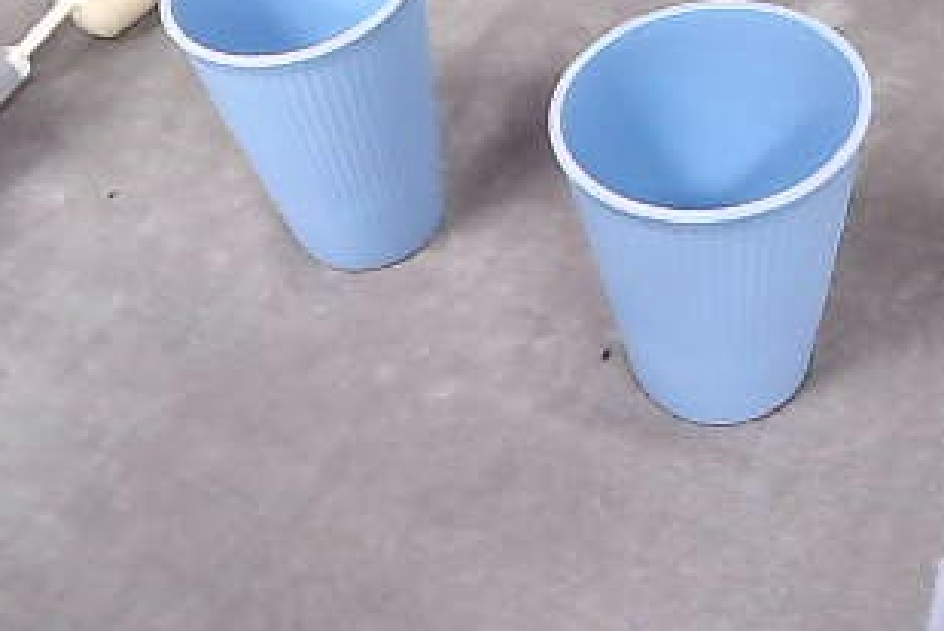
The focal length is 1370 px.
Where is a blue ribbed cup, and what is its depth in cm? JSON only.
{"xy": [293, 10], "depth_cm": 46.4}
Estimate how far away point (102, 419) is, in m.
0.469
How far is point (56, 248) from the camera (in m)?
0.525
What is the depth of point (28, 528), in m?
0.446
